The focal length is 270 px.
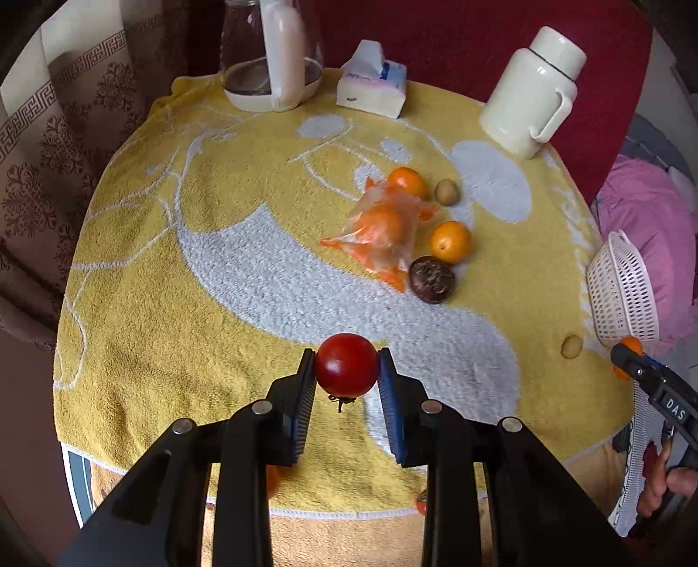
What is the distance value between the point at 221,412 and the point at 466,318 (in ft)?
0.718

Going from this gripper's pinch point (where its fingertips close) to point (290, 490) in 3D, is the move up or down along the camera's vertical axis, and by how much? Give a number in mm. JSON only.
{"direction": "down", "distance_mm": 114}

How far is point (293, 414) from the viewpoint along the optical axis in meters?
0.073

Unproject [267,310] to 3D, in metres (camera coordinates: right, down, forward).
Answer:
(-0.063, 0.018, 0.206)

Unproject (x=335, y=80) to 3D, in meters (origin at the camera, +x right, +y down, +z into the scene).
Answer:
(-0.018, -0.345, 0.347)

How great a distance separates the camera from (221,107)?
30.2 cm

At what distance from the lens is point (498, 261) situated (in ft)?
0.835

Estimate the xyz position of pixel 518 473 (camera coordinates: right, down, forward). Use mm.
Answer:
(42, 45, 43)

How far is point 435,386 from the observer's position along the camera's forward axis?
0.199 meters

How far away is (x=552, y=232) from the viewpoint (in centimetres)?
28.9

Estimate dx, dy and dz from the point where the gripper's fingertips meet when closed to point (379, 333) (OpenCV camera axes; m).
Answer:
(0.027, 0.001, 0.081)

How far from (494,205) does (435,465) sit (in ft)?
1.044

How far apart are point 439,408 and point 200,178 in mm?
292

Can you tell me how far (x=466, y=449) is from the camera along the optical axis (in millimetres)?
55

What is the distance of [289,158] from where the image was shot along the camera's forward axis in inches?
10.40

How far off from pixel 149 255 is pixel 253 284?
0.114 m

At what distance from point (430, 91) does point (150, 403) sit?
1.907 ft

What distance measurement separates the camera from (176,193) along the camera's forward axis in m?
0.229

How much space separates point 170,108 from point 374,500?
1.694ft

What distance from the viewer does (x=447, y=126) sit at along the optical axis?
13.36 inches

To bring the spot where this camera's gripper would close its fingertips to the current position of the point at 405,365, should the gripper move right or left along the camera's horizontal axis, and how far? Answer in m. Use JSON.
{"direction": "right", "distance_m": 0.048}

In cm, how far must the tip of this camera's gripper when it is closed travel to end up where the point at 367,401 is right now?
8.0

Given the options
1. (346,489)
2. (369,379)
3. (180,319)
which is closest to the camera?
(369,379)

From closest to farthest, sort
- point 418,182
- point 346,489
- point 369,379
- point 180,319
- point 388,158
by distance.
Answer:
point 369,379, point 346,489, point 180,319, point 418,182, point 388,158

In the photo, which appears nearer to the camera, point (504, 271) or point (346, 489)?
point (346, 489)

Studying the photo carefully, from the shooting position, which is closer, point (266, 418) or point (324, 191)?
point (266, 418)

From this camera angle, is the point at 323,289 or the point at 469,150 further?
the point at 469,150
